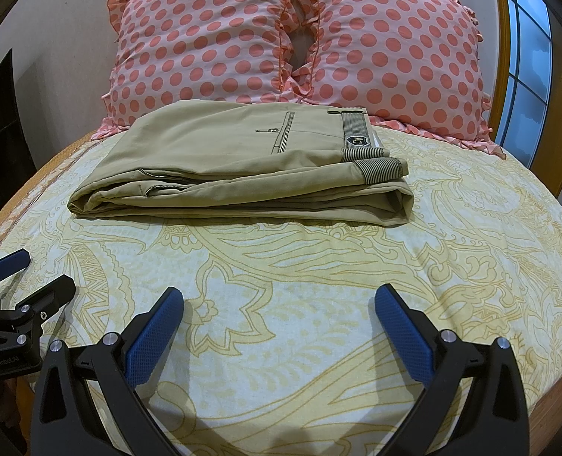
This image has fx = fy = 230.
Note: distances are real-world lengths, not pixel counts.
[INFO] distance from point (188, 147) to point (390, 39): 0.384 m
[INFO] distance from point (198, 119) to point (219, 71): 0.168 m
[INFO] distance from point (238, 63) to point (330, 332): 0.444 m
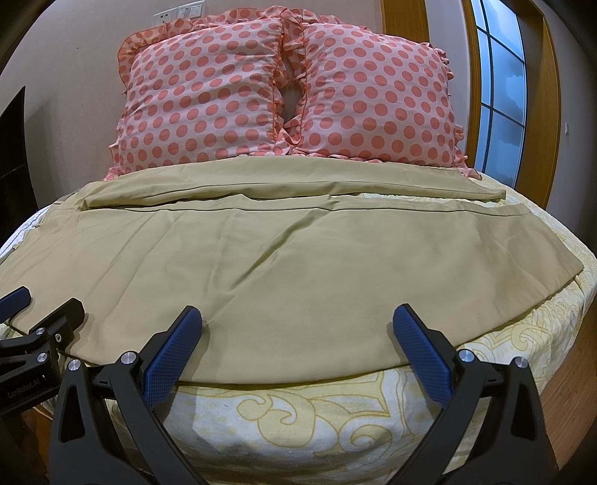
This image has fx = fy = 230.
[INFO] distance from point (378, 321) to point (324, 236): 0.092 m
[INFO] distance from point (192, 66) to point (475, 156): 0.948 m
[INFO] distance from point (269, 79) to point (193, 330): 0.538 m
